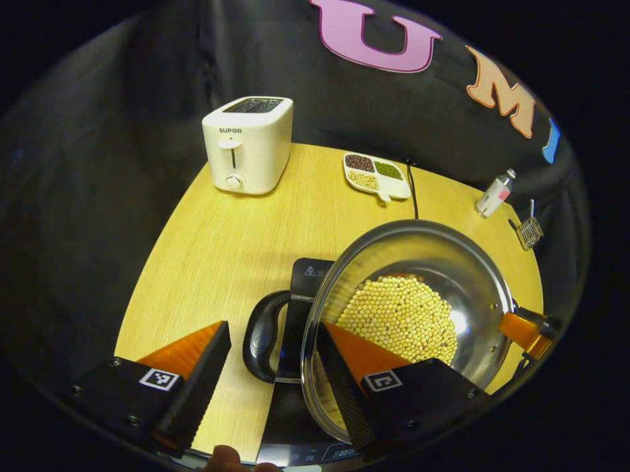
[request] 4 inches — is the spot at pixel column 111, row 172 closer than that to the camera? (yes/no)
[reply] No.
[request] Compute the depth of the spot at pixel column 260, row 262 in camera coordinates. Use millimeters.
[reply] 276 millimeters.
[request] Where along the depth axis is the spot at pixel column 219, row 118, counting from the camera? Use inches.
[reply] 9.0 inches.
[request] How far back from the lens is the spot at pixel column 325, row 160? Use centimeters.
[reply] 46.3 centimeters.
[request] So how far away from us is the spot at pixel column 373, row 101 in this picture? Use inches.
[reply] 15.6 inches.
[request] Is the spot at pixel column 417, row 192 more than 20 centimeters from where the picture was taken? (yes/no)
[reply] Yes.
